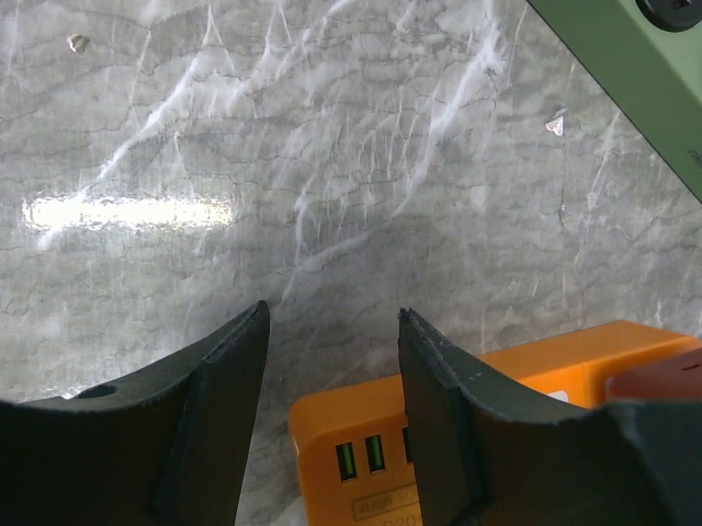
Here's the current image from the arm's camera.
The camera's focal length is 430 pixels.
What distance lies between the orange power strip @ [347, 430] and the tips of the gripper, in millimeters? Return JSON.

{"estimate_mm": 38}

